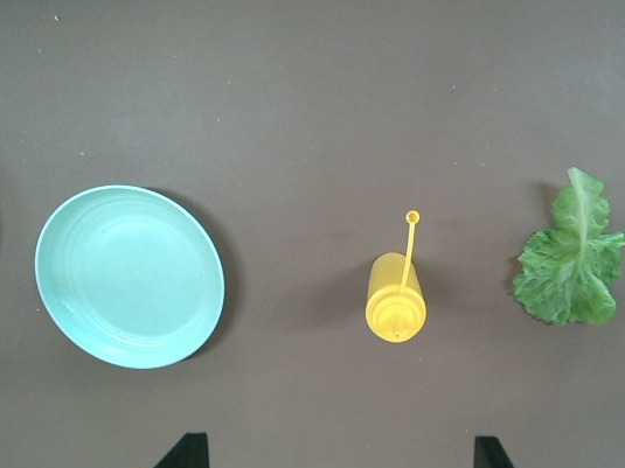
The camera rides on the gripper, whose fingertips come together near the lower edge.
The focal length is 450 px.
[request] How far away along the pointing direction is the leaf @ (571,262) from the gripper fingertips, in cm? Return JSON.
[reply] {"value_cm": 30.6}
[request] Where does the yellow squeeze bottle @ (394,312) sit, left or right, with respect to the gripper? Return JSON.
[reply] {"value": "right"}
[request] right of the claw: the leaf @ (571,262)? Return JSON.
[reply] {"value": true}
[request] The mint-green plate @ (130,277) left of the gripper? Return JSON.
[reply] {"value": true}
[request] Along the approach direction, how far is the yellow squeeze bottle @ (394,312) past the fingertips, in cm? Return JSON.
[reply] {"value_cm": 18.2}
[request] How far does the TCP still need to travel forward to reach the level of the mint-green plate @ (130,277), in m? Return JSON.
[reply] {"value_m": 0.334}
